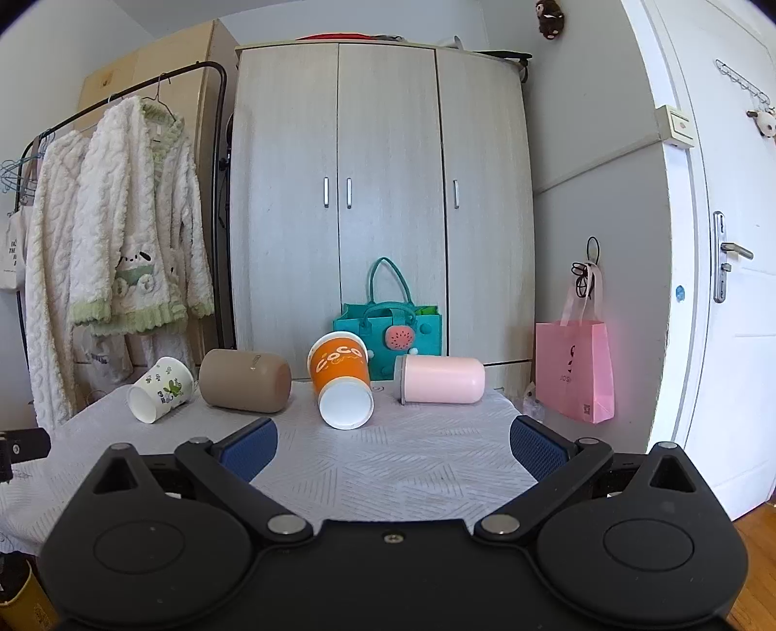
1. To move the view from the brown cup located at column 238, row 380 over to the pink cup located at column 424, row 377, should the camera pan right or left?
right
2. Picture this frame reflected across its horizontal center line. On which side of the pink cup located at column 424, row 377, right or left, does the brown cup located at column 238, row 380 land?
left
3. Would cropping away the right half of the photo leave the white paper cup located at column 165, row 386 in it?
yes
